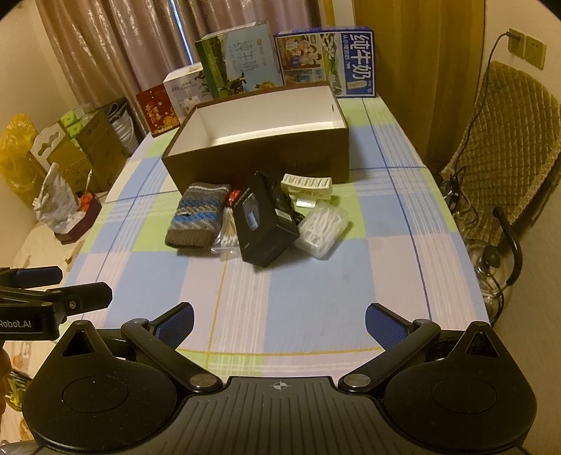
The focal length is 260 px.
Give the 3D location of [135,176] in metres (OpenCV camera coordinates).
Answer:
(-0.414, -0.185, 0.650)

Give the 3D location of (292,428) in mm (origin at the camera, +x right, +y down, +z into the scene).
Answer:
(2, 37, 42)

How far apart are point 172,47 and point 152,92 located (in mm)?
984

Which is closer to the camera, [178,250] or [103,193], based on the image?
[178,250]

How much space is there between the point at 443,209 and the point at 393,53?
1.955 feet

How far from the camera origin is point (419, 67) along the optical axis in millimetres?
636

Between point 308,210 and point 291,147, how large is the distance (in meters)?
0.114

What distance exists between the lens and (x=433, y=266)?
343 millimetres

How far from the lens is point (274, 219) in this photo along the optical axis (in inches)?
13.42

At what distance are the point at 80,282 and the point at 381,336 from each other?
59.3cm

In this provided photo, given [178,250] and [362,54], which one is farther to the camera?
[362,54]

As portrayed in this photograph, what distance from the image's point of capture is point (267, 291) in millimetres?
373

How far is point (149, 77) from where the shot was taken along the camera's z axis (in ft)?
4.336

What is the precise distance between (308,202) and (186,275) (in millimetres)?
246

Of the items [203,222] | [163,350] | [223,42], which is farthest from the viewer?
[223,42]

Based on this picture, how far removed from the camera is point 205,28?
1115 mm

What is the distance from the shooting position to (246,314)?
0.356m

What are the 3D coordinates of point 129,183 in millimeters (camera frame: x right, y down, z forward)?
(-419, -161, 633)

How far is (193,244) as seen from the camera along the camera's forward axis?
0.403 meters

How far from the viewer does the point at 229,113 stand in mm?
608

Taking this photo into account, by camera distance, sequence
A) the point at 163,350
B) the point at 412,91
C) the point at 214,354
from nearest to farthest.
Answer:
the point at 163,350
the point at 214,354
the point at 412,91

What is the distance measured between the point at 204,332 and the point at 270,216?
0.190 m

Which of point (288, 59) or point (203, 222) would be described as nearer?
point (203, 222)
